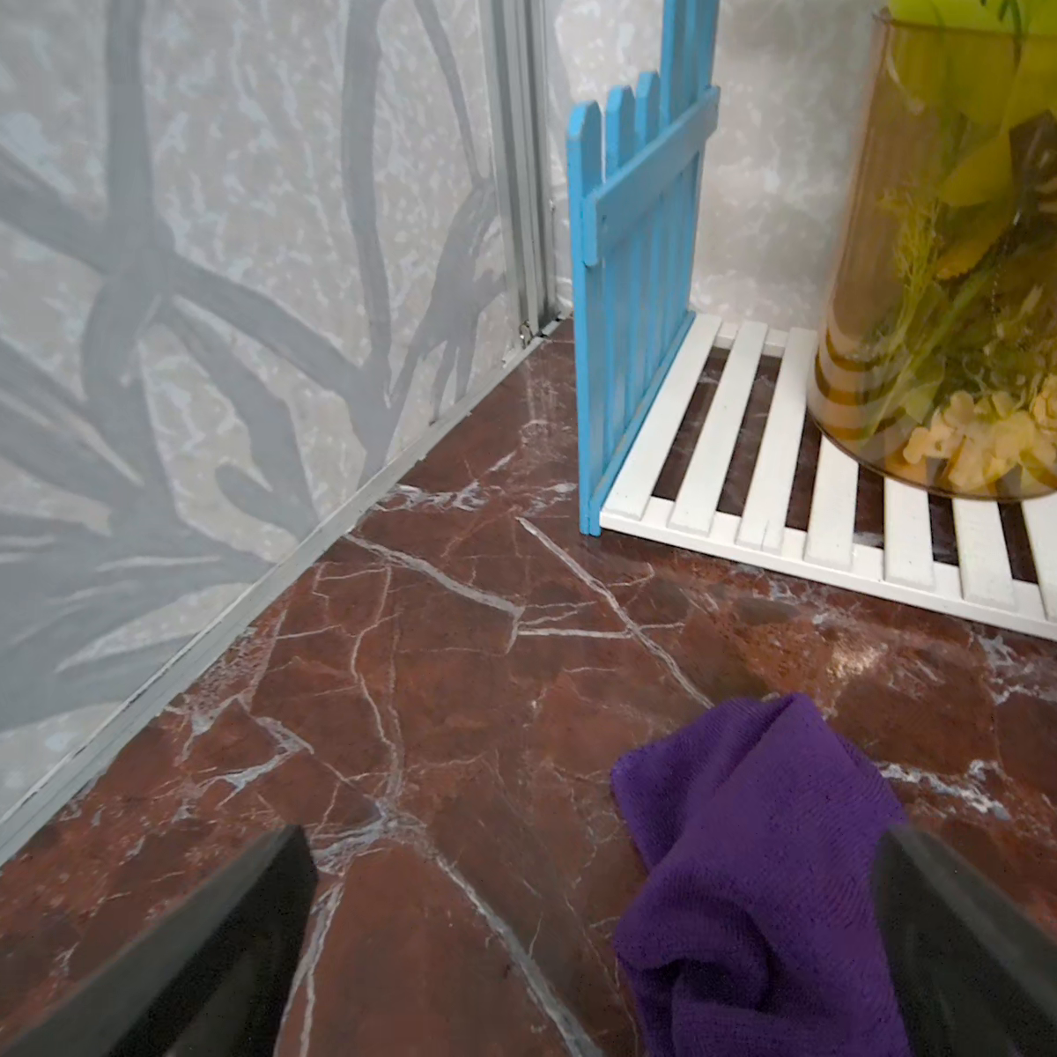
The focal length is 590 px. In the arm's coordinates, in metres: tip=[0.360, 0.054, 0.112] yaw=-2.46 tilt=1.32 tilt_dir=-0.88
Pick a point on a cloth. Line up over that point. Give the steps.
Cloth: at (742, 851)
Going straight down, the gripper lands at: (593, 1025)
Error right in the image ≈ 0.038 m
Error up in the image ≈ 0.025 m
Image right, in the arm's axes = (cos(yaw), sin(yaw)) = (cos(-2.46), sin(-2.46)) = (-0.777, -0.630)
Image up, in the arm's axes = (-sin(yaw), cos(yaw)) = (0.630, -0.777)
Move = error right × image right + error up × image up = 0.038 × (-0.777, -0.630) + 0.025 × (0.630, -0.777) = (-0.014, -0.043) m
Target = tip + move = (0.360, 0.054) + (-0.014, -0.043) = (0.346, 0.011) m
Distance to move = √((-0.014)² + (-0.043)²) = 0.045 m
Already lined up (within 0.02 m)? 0.045 ≥ 0.02, so no
